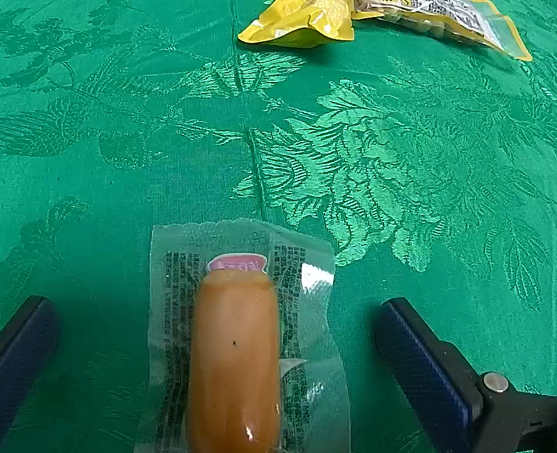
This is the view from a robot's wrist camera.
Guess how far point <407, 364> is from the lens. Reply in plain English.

The camera is separated from point <407, 364> by 9.3 cm.

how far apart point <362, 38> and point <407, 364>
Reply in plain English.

The estimated distance from point <407, 364> to point <362, 38> is 19.4 cm.

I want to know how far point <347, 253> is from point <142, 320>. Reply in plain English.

The estimated distance from point <142, 320> to point <347, 253> is 7.2 cm.

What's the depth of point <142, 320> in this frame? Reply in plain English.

The photo places point <142, 320> at a depth of 10.8 cm.

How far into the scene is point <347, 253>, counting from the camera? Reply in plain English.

Along the camera's viewing axis, point <347, 253> is 13.0 cm out.

